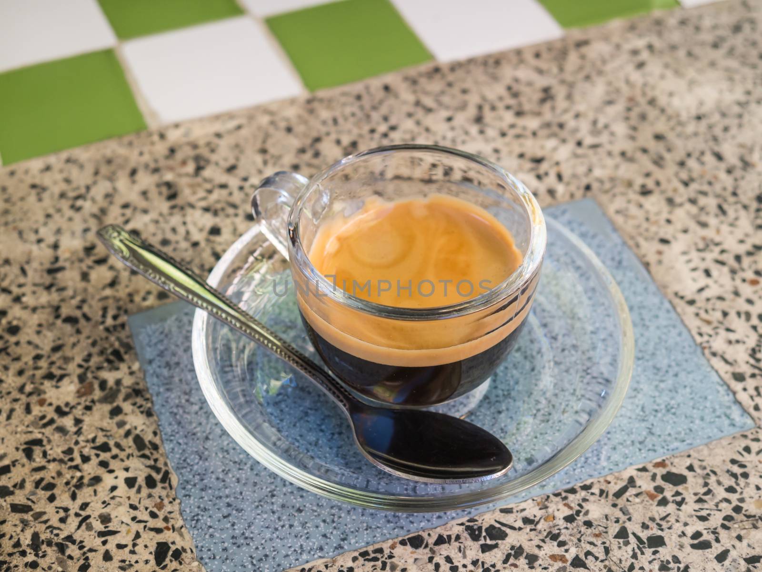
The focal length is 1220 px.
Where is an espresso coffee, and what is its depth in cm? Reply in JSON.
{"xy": [415, 279], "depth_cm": 29.8}
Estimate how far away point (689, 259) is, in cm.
34.7
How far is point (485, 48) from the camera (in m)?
0.427
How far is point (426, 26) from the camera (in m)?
0.440
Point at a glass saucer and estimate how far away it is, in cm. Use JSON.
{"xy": [512, 401], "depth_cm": 30.9}
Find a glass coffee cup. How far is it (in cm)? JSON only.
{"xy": [388, 330], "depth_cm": 27.5}
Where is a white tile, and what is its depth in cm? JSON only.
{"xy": [209, 69], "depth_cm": 42.3}
